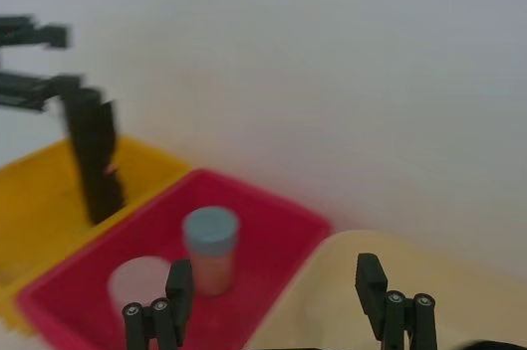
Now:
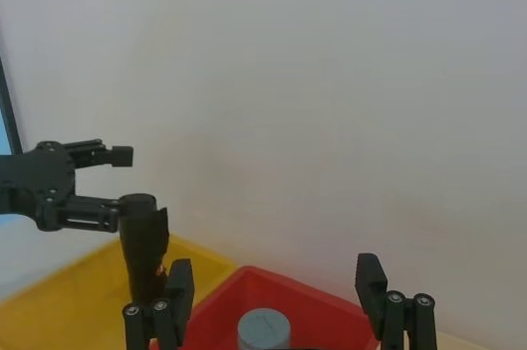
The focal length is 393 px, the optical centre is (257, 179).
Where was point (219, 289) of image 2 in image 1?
[168, 189]
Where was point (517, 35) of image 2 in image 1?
out of view
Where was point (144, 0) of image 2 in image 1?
out of view
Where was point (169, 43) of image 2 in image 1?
out of view
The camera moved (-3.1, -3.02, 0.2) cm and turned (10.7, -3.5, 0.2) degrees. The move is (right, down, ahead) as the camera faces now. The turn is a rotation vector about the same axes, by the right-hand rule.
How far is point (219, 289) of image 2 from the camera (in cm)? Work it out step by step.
Match in image 1: (168, 189)
Lens distortion: small
With the camera's turn undone = (168, 189) rotated by (-10.7, 3.5, -0.2) degrees = (191, 263)
Disparity in x = 191 - 219 = -28 px
Pixels from centre = 191 - 257 = -66 px
Depth = (focal length × move right - pixels from centre × move ahead) / disparity = (393 × (-3.1) - (-66) × 0.2) / (-28) = (-1218.3 - (-13.2)) / (-28) = -1205.1 / (-28) = 43.0 cm
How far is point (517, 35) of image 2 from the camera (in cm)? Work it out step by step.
Match in image 1: out of view, so can't triangulate
Depth by eye ≈ 28.8 cm
